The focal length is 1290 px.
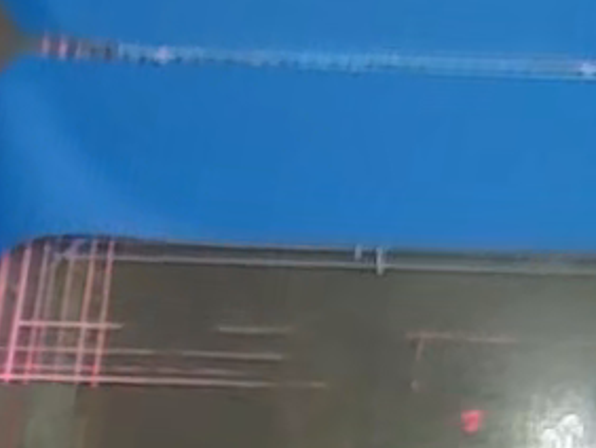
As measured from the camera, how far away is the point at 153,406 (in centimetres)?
60.3

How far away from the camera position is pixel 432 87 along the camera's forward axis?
28.42 inches

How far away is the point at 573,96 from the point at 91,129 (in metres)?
0.27

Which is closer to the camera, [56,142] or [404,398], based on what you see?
[404,398]

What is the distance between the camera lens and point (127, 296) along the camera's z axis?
635 mm

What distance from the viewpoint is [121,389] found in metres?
0.61

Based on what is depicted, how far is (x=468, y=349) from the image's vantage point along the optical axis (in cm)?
62.6

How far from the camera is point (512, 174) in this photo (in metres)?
0.68

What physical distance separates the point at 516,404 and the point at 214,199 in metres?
0.19

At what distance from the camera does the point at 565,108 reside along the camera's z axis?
71.3 cm

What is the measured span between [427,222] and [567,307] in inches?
3.27

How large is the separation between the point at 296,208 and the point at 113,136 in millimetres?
108

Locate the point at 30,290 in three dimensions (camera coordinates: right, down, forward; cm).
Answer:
(-13.1, 3.3, 62.9)

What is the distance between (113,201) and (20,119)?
73 mm

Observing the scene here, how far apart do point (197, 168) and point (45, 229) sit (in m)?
0.09

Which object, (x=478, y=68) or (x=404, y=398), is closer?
(x=404, y=398)

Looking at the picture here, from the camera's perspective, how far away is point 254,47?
742 millimetres

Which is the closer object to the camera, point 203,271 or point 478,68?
point 203,271

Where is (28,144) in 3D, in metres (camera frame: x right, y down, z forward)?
(-0.143, -0.042, 0.686)

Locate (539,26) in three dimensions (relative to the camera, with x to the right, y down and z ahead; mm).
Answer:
(140, -114, 757)

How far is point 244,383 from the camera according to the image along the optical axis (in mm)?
612
